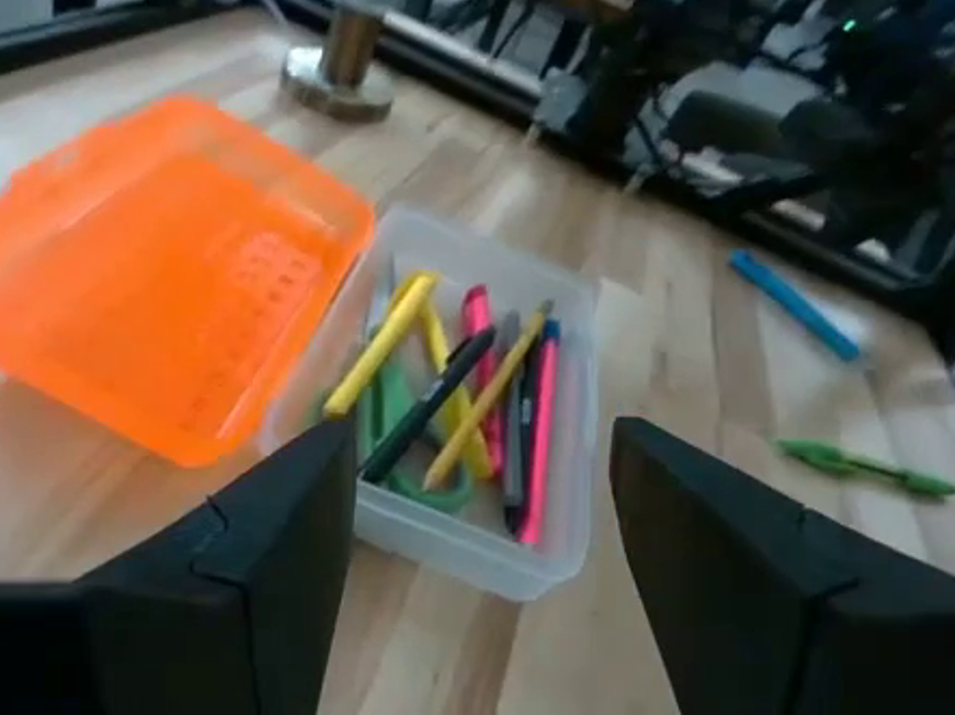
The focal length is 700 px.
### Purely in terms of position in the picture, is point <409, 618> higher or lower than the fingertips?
lower

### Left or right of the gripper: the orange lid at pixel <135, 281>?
left

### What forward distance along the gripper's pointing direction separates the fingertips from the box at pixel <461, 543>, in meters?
0.113 m

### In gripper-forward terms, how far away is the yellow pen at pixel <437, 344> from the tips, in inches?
9.6 in

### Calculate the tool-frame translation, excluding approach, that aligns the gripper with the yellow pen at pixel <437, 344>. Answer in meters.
left by 0.007 m and down by 0.074 m

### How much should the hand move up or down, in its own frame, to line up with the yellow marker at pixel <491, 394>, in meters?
down by 0.088 m

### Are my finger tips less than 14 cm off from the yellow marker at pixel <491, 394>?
no

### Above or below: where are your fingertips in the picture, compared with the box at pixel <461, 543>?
above

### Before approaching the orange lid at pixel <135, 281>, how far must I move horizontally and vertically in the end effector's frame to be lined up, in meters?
left by 0.152 m and down by 0.036 m

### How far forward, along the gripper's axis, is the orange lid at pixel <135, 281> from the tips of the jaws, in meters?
0.226 m

